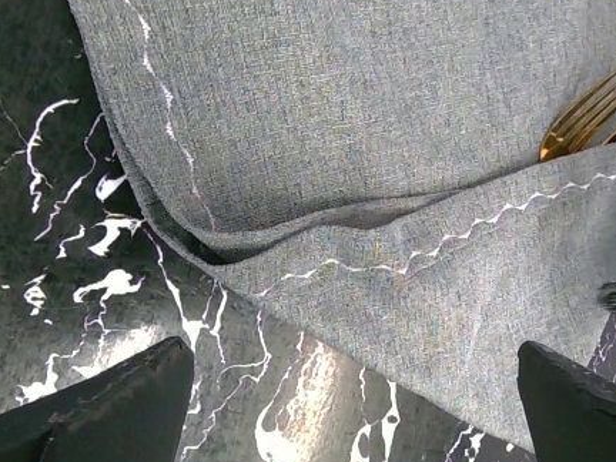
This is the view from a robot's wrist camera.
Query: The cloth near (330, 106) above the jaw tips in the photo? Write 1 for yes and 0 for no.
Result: 1.
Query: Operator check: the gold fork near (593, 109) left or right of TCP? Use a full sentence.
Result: For alignment with the gold fork near (593, 109), the direction of travel is right.
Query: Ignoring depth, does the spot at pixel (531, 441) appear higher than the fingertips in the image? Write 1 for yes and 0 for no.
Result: 0.
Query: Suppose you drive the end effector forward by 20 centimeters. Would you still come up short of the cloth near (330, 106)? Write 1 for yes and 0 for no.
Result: 0
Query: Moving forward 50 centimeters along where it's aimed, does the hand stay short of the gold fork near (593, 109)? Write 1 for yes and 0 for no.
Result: 0
